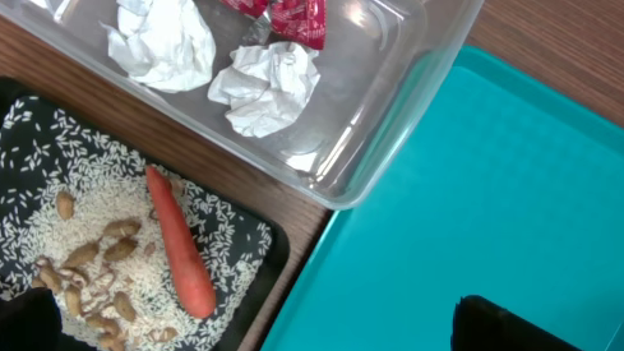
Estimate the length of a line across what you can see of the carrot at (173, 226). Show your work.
True span ≈ 12.6 cm
Edges: (154, 167), (203, 316)
Apparent span = √((203 - 154)² + (316 - 167)²) = 157 px
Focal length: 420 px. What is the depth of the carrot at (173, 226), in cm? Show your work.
Distance from the camera = focal length · true span / apparent span = 420 · 12.6 / 157 = 33.7 cm
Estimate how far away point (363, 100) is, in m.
0.36
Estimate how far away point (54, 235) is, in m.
0.35
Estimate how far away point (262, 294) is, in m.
0.36
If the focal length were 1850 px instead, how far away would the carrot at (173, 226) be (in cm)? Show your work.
Distance from the camera = focal length · true span / apparent span = 1850 · 12.6 / 157 = 148.5 cm
